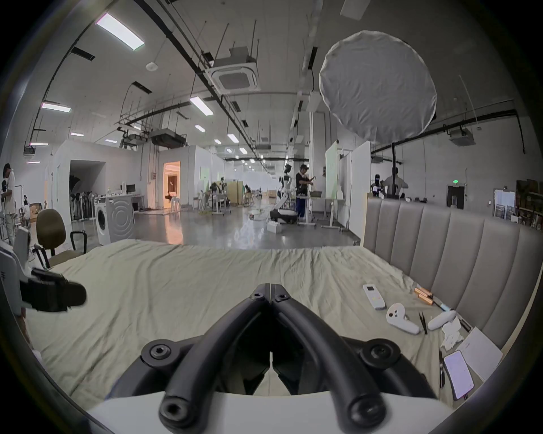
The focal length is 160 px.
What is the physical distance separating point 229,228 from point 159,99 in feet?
19.926

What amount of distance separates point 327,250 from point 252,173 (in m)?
6.659

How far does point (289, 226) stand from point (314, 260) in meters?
3.019

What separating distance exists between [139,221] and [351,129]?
556.9 centimetres

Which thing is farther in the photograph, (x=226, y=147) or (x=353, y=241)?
(x=226, y=147)

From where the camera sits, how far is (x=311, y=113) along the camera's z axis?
537.9 cm

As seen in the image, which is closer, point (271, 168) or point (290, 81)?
point (290, 81)

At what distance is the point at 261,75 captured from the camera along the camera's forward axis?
4075 millimetres

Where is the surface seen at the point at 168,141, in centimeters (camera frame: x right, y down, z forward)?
(-445.0, -327.4, 544.5)

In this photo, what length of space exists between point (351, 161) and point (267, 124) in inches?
218.37

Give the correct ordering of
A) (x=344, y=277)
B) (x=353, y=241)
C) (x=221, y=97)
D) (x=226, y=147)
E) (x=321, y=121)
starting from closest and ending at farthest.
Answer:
1. (x=344, y=277)
2. (x=353, y=241)
3. (x=221, y=97)
4. (x=321, y=121)
5. (x=226, y=147)

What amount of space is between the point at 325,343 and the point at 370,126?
129.5 centimetres

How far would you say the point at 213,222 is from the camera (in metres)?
4.265

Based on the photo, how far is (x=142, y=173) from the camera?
18.151 feet

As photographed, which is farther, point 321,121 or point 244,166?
point 244,166

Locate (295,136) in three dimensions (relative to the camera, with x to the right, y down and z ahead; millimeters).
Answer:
(1114, -3813, 6853)

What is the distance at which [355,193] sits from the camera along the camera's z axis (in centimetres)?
291.0

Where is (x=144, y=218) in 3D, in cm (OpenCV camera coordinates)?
(-432.9, 3.9, 432.0)

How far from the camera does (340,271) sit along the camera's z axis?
0.698 metres

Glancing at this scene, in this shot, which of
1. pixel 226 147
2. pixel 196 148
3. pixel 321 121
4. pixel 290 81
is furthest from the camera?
pixel 226 147

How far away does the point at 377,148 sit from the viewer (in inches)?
293.81

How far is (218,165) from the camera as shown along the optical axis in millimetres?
7208

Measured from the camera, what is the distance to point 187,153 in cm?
630.1
